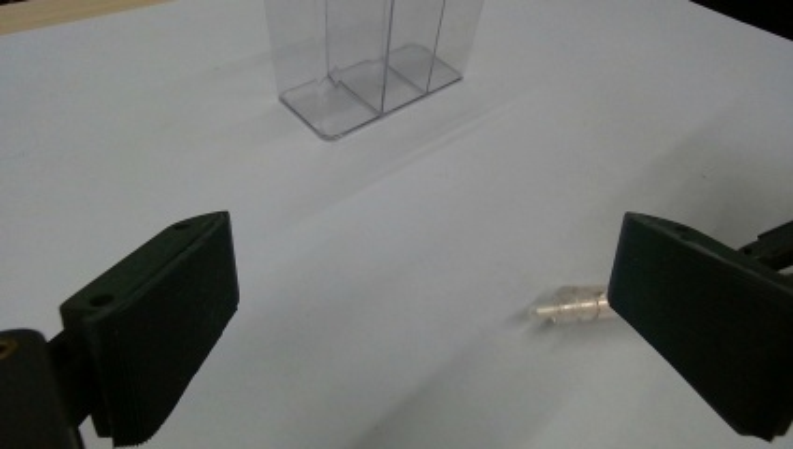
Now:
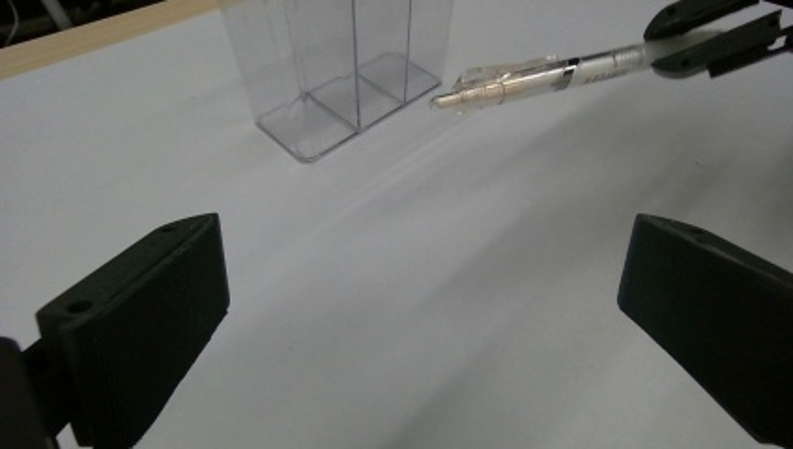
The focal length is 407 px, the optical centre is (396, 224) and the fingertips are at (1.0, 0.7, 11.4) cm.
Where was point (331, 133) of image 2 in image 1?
[354, 115]
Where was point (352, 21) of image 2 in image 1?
[390, 5]
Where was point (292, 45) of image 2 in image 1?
[326, 25]
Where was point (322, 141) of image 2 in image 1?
[345, 121]
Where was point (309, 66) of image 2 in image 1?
[338, 47]
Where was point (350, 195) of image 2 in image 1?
[370, 176]
